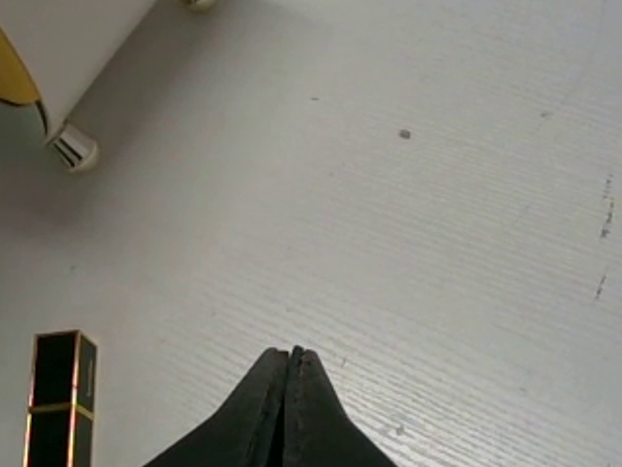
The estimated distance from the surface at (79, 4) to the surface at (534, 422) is 27 centimetres.
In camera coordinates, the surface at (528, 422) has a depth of 33 centimetres.
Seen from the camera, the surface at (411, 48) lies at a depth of 44 centimetres.
